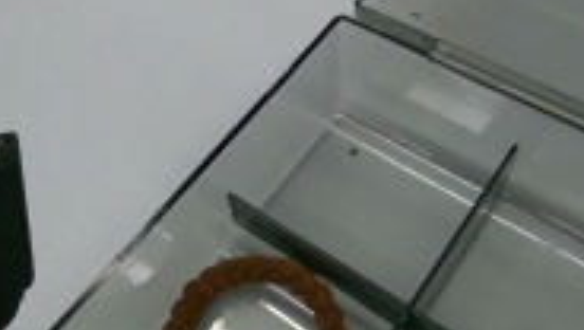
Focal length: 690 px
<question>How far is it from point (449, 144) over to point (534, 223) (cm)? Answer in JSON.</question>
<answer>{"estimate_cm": 3.6}</answer>
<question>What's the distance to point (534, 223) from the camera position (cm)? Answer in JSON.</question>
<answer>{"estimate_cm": 21.3}</answer>
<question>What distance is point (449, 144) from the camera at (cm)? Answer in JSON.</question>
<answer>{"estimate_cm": 22.7}</answer>
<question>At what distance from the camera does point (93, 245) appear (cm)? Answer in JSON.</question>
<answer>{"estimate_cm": 22.4}</answer>
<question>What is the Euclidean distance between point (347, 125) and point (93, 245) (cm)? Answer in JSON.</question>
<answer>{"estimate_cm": 9.3}</answer>
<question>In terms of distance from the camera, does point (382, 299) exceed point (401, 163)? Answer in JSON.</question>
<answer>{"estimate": false}</answer>
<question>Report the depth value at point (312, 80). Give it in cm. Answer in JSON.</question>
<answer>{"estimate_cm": 21.0}</answer>
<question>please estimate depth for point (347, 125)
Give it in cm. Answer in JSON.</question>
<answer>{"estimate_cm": 23.8}</answer>
